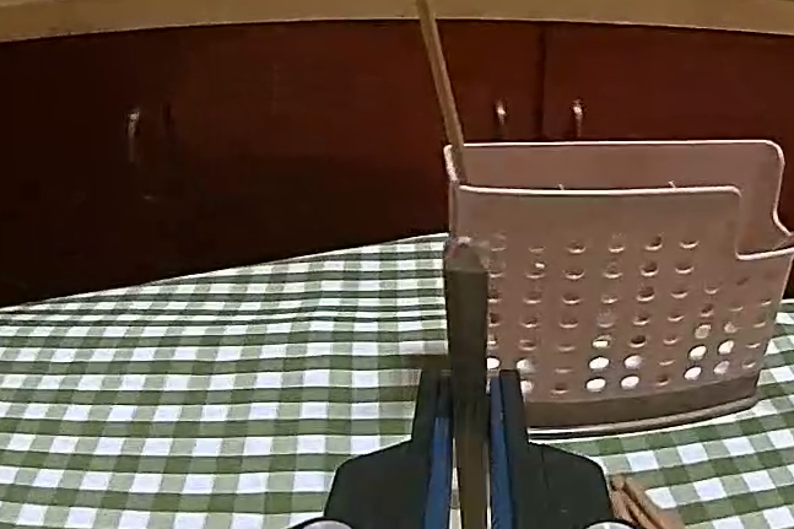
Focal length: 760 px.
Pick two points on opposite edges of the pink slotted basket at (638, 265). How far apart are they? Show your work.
Physical span ≈ 15.8 cm
Opposite edges: (618, 142), (625, 429)
Span in the image = √((625 - 618)² + (429 - 142)²) = 287 px
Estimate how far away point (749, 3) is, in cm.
67.6
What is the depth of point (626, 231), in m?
0.35
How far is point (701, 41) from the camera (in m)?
0.71
